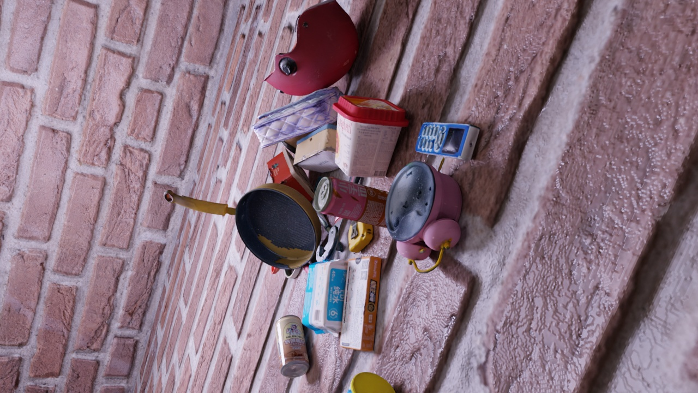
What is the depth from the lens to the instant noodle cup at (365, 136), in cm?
87.9
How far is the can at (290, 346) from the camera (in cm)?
102.1
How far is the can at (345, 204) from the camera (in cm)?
78.1
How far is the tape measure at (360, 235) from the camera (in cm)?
90.1
